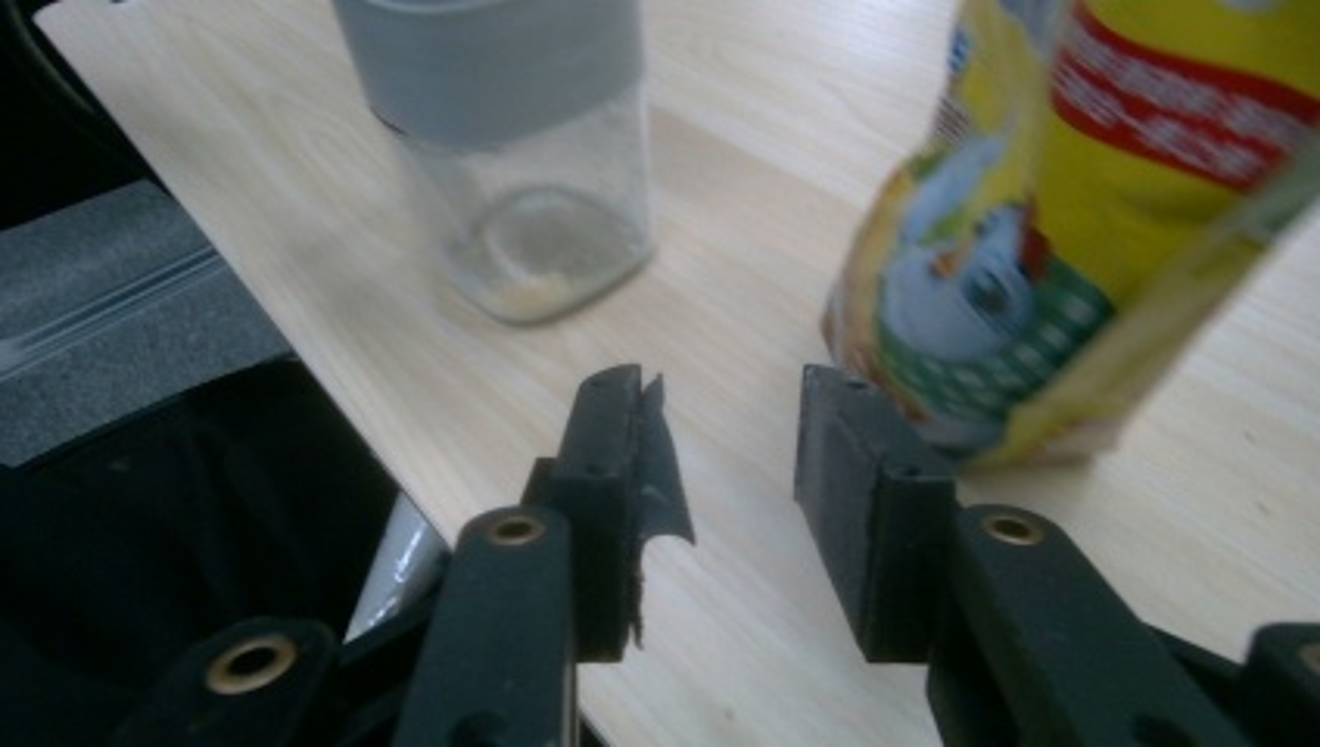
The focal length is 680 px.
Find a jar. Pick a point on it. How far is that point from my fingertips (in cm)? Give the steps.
Where the fingertips would meet: at (711, 425), depth ≈ 11.2 cm
Jar: at (530, 188), depth ≈ 19.4 cm
Ahead = object depth - fingertip depth = 19.4 - 11.2 = 8.2 cm
Right of the fingertips ≈ -4.5 cm
Down from the fingertips ≈ -6.2 cm
Distance = sqrt(ahead^2 + right^2 + down^2) = sqrt(8.2^2 + (-4.5)^2 + (-6.2)^2) = 11.2 cm
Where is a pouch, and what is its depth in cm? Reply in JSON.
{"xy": [1075, 234], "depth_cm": 10.6}
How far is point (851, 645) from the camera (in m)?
0.16
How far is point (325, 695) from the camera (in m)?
0.06
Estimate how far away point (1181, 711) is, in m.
0.05
